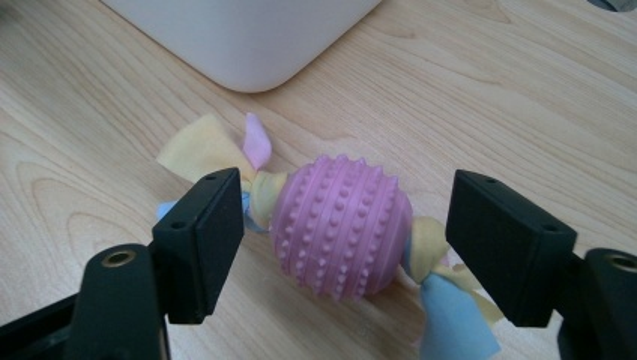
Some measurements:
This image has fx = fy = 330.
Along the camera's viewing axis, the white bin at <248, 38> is 15.3 cm out.
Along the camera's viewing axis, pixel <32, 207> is 15.9 cm out.
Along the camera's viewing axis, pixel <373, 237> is 11.0 cm out.
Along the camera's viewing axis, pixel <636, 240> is 16.7 cm out.
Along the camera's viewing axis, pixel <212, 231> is 7.6 cm out.
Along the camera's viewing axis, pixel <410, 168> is 17.9 cm out.
